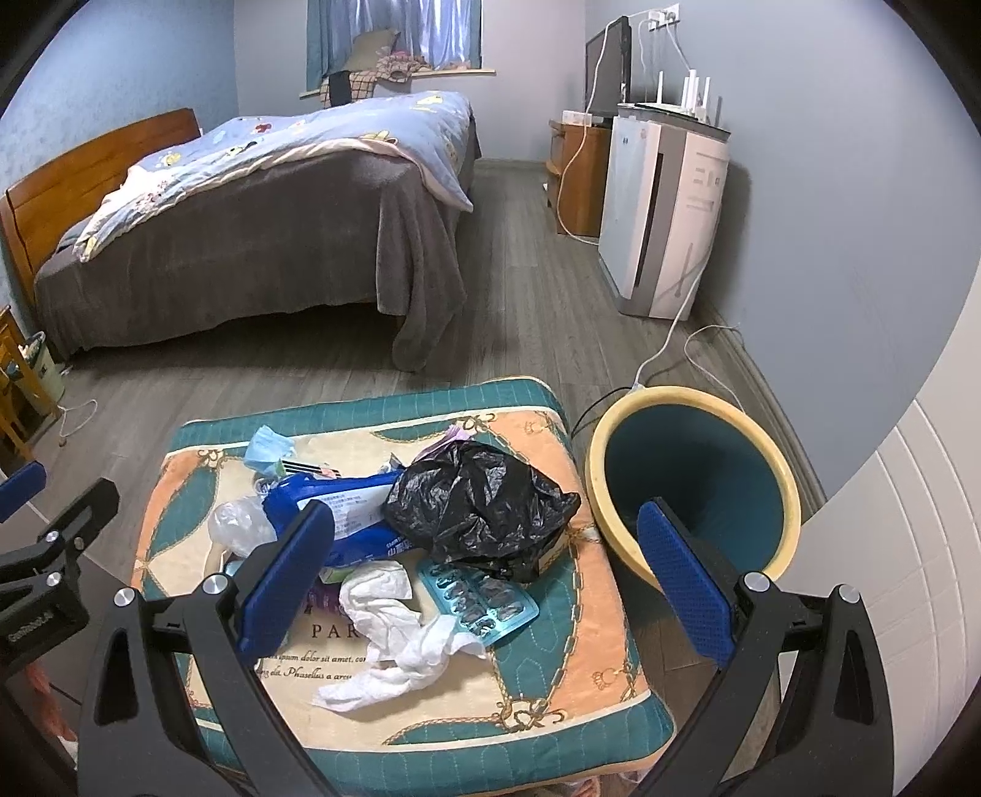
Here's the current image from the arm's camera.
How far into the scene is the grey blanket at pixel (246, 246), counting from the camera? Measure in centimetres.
Measured from the camera, the grey blanket is 67.9 cm away.

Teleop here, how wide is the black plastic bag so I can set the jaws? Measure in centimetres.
The breadth of the black plastic bag is about 13.2 cm.

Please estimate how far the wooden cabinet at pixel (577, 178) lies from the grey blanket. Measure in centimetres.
The 3D distance between the wooden cabinet and the grey blanket comes to 121.3 cm.

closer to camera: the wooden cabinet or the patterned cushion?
Between the wooden cabinet and the patterned cushion, the one closer to the camera is the patterned cushion.

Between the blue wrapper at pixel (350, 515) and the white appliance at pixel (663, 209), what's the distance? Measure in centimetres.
Taking depth into account, the blue wrapper and the white appliance are 94.3 cm apart.

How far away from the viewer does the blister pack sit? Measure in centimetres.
From where the picture was taken, the blister pack is about 26.6 cm away.

